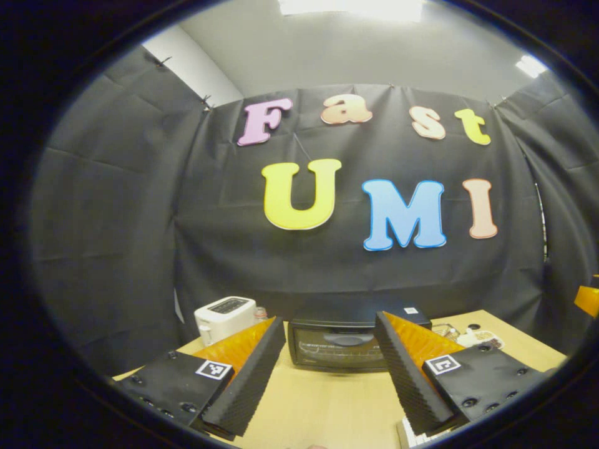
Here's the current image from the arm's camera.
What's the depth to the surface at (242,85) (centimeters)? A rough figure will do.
171
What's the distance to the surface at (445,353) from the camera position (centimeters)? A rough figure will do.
6
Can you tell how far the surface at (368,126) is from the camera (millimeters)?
846
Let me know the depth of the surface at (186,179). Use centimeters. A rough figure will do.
99
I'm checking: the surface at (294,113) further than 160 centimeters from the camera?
nope
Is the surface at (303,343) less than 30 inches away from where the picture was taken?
yep
